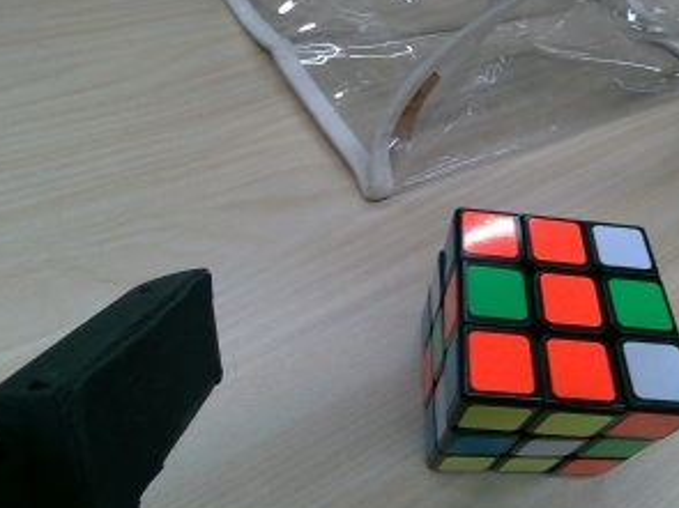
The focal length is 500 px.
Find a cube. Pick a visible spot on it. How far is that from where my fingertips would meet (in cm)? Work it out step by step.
Where the fingertips would meet: at (457, 295), depth ≈ 11.4 cm
Cube: at (553, 336), depth ≈ 12.0 cm
Ahead = object depth - fingertip depth = 12.0 - 11.4 = 0.6 cm
Right of the fingertips ≈ 2.4 cm
Down from the fingertips ≈ 1.0 cm
Total distance = √(ahead² + right² + down²) = √(0.6² + 2.4² + 1.0²) = 2.7 cm
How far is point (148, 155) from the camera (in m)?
0.212
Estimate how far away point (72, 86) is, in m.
0.231
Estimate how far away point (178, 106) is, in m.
0.233
